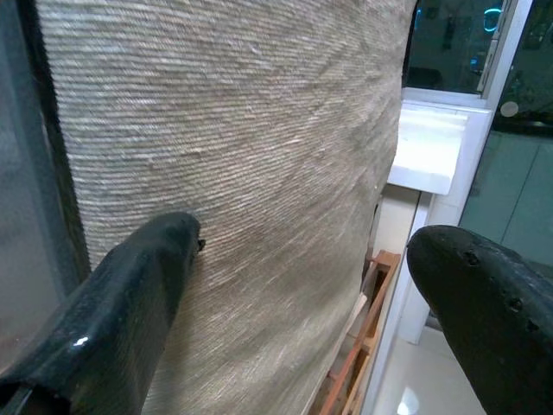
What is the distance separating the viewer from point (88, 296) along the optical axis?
2.35 inches

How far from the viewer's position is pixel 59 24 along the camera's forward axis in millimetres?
77

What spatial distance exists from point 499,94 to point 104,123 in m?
1.21

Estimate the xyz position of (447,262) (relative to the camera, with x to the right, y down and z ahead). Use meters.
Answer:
(0.041, 0.015, 0.082)

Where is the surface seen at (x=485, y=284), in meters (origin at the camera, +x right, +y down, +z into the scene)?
(0.043, 0.018, 0.070)

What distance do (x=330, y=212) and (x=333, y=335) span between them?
174 millimetres

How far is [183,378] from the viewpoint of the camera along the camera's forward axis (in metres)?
0.14

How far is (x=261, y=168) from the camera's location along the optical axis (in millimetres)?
134

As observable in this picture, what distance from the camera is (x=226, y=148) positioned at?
11.7 cm

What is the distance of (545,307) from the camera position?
0.06m

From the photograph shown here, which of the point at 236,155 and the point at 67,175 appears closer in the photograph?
the point at 67,175

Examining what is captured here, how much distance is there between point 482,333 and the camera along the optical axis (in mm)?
72

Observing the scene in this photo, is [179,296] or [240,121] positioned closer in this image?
[179,296]

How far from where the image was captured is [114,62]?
3.27 inches

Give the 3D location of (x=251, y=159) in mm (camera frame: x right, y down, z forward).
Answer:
(-9, -15, 128)

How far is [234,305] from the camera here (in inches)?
5.97

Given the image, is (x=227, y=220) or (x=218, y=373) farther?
(x=218, y=373)

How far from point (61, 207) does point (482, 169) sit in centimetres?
112.7

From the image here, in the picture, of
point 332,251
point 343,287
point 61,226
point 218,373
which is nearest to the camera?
point 61,226

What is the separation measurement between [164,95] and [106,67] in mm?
16

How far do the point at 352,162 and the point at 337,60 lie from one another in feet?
0.26

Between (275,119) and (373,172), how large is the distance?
0.18 metres

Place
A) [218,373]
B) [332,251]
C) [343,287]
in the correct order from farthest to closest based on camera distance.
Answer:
[343,287], [332,251], [218,373]
